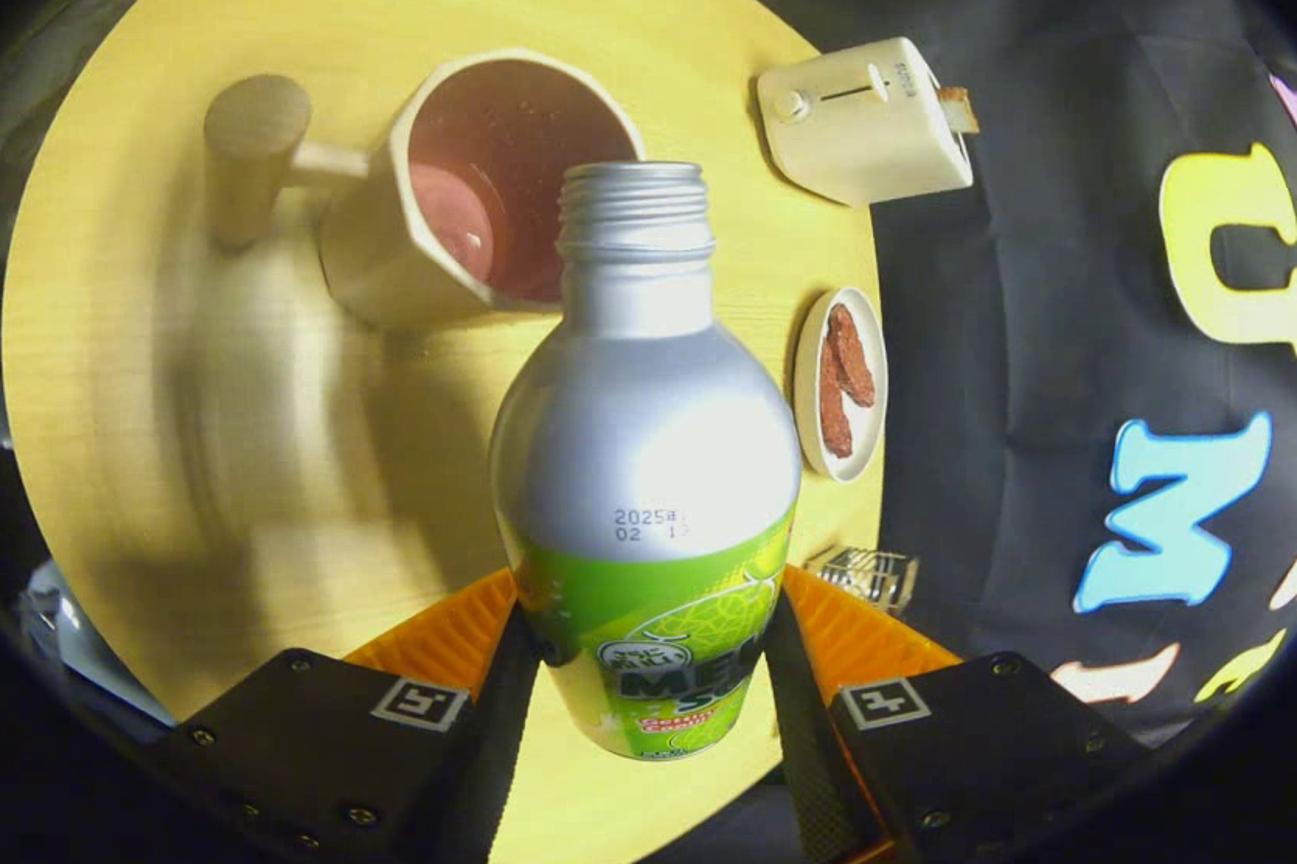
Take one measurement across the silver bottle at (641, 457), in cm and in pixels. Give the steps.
True size ~ 6.0 cm
Edges: (494, 427), (798, 490)
Apparent size = sqrt((798 - 494)**2 + (490 - 427)**2) = 310 px
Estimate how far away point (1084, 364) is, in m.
0.494
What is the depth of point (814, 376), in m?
0.437
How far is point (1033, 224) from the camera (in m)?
0.531
